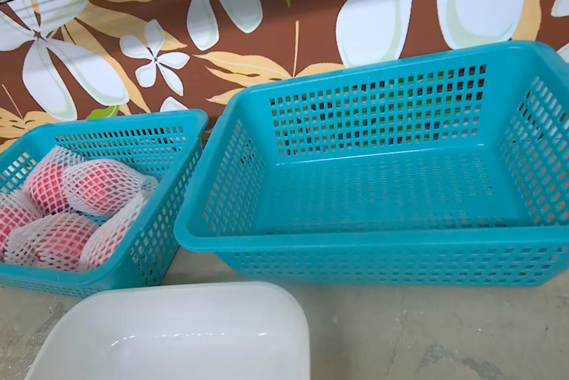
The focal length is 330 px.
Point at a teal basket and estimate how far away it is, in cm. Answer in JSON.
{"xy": [457, 167], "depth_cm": 40.1}
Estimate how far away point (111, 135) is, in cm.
50.9
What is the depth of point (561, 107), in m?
0.297
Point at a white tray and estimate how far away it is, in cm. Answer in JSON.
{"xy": [197, 349], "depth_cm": 33.4}
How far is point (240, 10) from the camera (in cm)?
39.9
